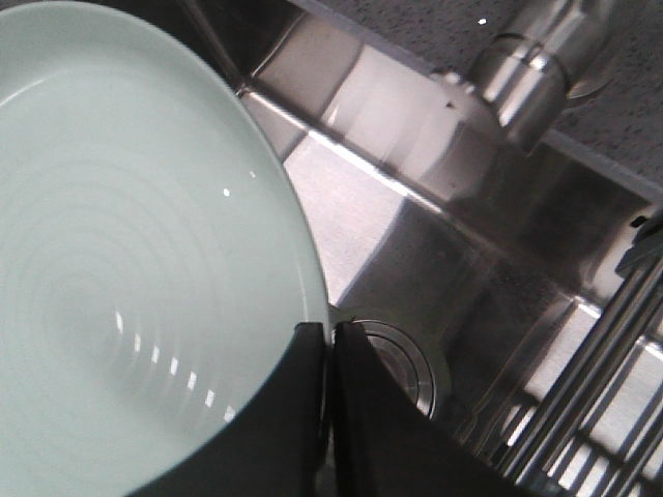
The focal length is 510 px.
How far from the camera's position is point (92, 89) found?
147 mm

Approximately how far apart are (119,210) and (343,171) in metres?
0.34

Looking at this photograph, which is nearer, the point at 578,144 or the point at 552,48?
the point at 552,48

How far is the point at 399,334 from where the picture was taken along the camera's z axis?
427mm

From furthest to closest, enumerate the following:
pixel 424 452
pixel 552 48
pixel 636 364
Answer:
pixel 636 364
pixel 552 48
pixel 424 452

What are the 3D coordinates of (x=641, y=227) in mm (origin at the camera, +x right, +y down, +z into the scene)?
(176, -4, 291)

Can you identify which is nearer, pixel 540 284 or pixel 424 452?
pixel 424 452

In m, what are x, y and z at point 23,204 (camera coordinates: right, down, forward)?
(-0.094, -0.009, 0.155)

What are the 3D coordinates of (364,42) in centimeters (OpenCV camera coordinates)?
(1.9, -11.1, 29.6)

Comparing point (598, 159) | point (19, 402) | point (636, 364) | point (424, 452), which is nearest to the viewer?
point (424, 452)

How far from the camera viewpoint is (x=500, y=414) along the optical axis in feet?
1.29

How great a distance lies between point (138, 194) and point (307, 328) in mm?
68

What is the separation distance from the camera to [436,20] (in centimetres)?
28.8

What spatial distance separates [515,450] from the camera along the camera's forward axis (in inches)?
10.09

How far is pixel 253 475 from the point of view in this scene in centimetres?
6.1

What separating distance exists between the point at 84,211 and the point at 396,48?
201 mm

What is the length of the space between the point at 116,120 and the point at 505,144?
0.14 metres

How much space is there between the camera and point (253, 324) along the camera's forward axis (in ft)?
0.44

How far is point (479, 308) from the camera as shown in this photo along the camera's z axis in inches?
16.46

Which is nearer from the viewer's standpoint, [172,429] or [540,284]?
[172,429]

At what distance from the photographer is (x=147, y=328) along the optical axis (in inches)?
5.74

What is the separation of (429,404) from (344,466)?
0.36 meters
